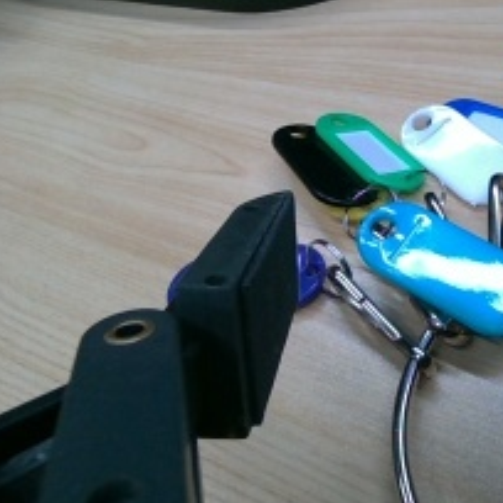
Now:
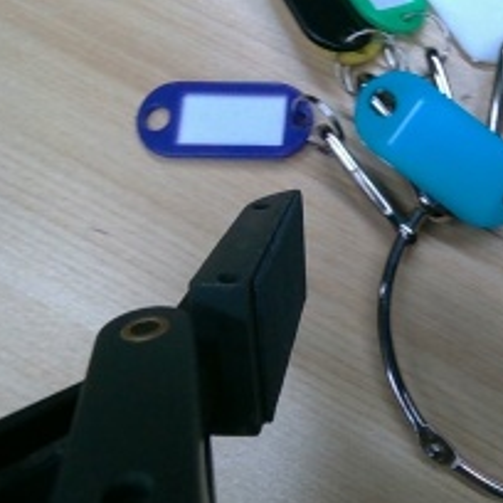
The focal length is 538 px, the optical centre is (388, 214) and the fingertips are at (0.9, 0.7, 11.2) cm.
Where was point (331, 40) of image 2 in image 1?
[339, 198]
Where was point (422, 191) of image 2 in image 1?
[430, 308]
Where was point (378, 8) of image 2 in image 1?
[380, 174]
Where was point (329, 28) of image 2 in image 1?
[337, 191]
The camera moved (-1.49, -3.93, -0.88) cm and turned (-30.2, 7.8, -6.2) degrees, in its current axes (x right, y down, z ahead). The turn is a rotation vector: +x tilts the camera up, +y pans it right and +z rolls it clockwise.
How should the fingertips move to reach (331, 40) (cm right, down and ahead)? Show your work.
Same point in image 1: (339, 198)
Lens distortion: small
Without the rotation = (339, 198) rotated by (30.2, -7.8, 6.2) degrees = (266, -137)
Shift in y = -137 - 40 = -177 px
Pixels from centre = -137 - 214 = -351 px
Depth = (focal length * move down - pixels from centre * move ahead) / shift = (538 * (-3.93) - (-351) * (-0.88)) / (-177) = (-2114.34 - 308.88) / (-177) = -2423.22 / (-177) = 13.7 cm
Right of the camera = (x - centre x) * depth / focal length = (331 - 388) * 13.7 / 538 = -1.5 cm
Down from the camera = (y - centre y) * depth / focal length = (40 - 214) * 13.7 / 538 = -4.4 cm
From the fingertips = (right, down, depth) - fingertips = (-1.5, -4.4, 13.7) - (0.9, 0.7, 11.2) = (-2.4, -5.1, 2.5) cm
Would closing now pinch that exact spot? no
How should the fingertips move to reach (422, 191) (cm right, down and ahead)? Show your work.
Same point in image 1: (430, 308)
Lens distortion: small
Without the rotation = (430, 308) rotated by (30.2, -7.8, 6.2) degrees = (361, 15)
Shift in y = 15 - 191 = -176 px
Pixels from centre = 15 - 214 = -199 px
Depth = (focal length * move down - pixels from centre * move ahead) / shift = (538 * (-3.93) - (-199) * (-0.88)) / (-176) = (-2114.34 - 175.12) / (-176) = -2289.46 / (-176) = 13.0 cm
Right of the camera = (x - centre x) * depth / focal length = (422 - 388) * 13.0 / 538 = 0.8 cm
Down from the camera = (y - centre y) * depth / focal length = (191 - 214) * 13.0 / 538 = -0.6 cm
From the fingertips = (right, down, depth) - fingertips = (0.8, -0.6, 13.0) - (0.9, 0.7, 11.2) = (-0.1, -1.3, 1.8) cm
Would closing now pinch that exact spot? no
